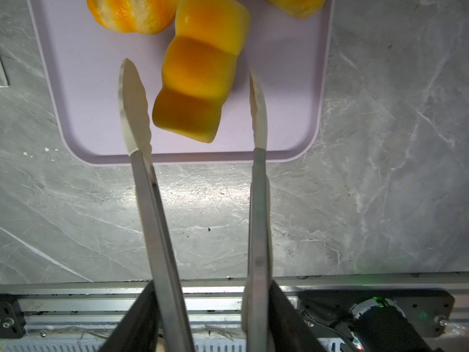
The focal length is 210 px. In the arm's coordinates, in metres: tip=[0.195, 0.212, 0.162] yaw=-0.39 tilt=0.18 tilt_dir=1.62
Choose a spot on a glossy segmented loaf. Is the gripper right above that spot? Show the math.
Glossy segmented loaf: at (199, 87)
Going straight down, the gripper lands at: (218, 176)
Offset right in the picture: about -0.012 m
Offset up in the picture: about 0.086 m
Picture right, in the arm's axes = (cos(yaw), sin(yaw)) = (cos(-0.39), sin(-0.39)) = (0.925, -0.380)
Picture up, in the arm's axes = (-sin(yaw), cos(yaw)) = (0.380, 0.925)
Move = offset right * picture right + offset up * picture up = -0.012 * (0.925, -0.380) + 0.086 * (0.380, 0.925) = (0.022, 0.084) m
New position = tip + move = (0.195, 0.212) + (0.022, 0.084) = (0.217, 0.296) m
Distance to move = sqrt(0.022^2 + 0.084^2) = 0.087 m
Lined up (within 0.02 m)? 0.087 >= 0.02, so no
